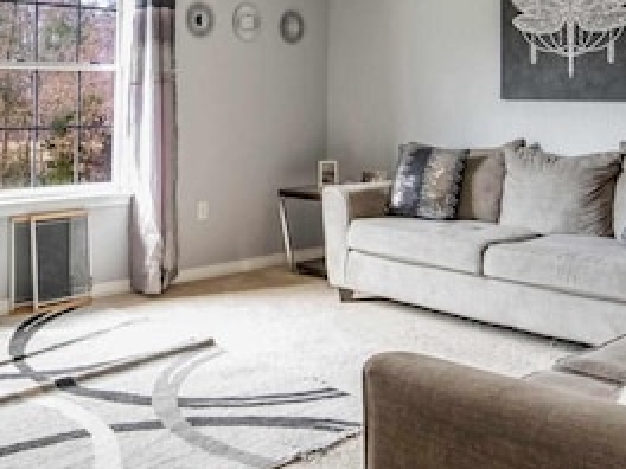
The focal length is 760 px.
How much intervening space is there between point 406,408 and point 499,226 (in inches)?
122

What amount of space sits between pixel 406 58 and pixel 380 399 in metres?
4.09

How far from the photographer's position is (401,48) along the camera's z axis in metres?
5.26

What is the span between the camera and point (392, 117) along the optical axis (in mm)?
5384

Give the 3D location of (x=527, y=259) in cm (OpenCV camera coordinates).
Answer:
(101, 10, 376)

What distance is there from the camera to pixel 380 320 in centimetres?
420

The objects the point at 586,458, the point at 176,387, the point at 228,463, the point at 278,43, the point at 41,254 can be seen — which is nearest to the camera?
the point at 586,458

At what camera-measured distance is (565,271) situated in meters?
3.64

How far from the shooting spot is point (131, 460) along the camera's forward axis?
100 inches

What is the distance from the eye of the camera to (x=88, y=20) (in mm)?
4401

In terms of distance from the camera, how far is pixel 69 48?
4.34 m

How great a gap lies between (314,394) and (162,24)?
8.10 feet

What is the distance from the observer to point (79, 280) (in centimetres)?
441

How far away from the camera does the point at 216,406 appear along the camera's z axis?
3017mm

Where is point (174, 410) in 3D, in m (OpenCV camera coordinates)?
(-0.53, 0.65, 2.96)

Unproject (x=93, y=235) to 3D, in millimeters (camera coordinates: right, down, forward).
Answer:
(-1314, -2, 4515)

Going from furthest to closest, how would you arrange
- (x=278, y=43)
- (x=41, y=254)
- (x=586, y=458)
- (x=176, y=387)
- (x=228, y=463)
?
(x=278, y=43), (x=41, y=254), (x=176, y=387), (x=228, y=463), (x=586, y=458)

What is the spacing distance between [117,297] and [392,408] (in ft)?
11.2

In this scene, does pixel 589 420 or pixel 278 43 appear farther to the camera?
pixel 278 43

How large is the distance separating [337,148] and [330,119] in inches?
8.8

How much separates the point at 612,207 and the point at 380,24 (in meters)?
2.13

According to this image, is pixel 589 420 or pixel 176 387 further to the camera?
pixel 176 387
